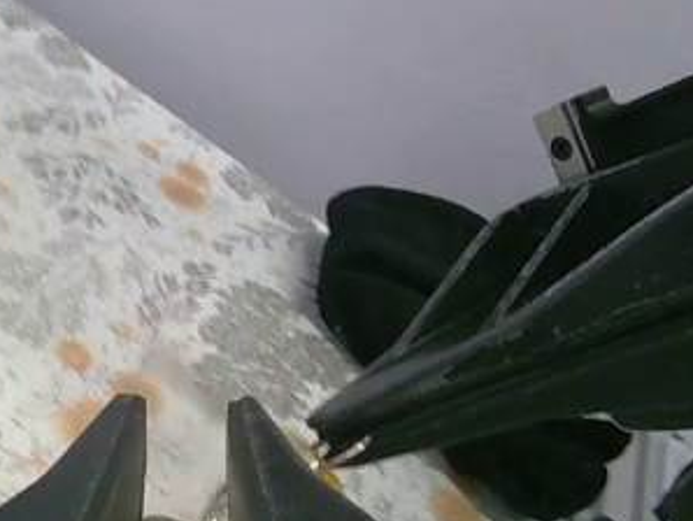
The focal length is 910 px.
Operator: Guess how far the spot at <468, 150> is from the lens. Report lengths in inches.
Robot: The camera is 30.6 in from the spot at <468, 150>.
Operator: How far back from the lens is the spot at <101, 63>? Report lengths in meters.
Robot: Maybe 0.784 m.
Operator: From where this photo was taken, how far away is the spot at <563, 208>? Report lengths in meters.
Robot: The camera is 0.209 m from the spot at <563, 208>.
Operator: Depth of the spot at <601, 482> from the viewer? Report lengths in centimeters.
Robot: Its depth is about 57.8 cm.
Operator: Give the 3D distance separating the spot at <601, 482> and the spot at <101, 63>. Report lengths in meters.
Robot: Approximately 0.526 m.
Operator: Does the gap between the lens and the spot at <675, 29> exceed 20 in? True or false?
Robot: true
